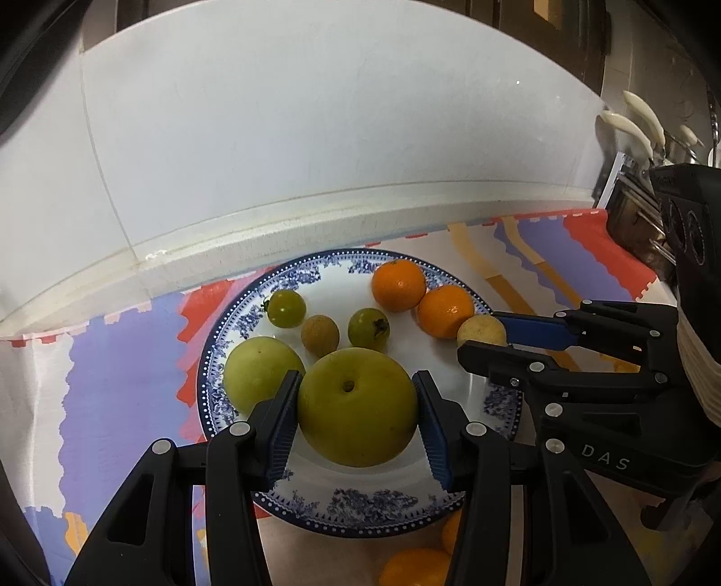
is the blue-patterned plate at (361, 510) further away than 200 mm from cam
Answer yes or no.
no
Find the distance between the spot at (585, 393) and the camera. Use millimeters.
roughly 73 mm
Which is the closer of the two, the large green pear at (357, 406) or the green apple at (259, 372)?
the large green pear
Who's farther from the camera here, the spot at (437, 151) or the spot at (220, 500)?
the spot at (437, 151)
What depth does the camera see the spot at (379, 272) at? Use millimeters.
roughly 200 mm
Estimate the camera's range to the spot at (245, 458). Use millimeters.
roughly 65 mm
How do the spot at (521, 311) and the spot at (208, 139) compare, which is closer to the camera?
the spot at (208, 139)
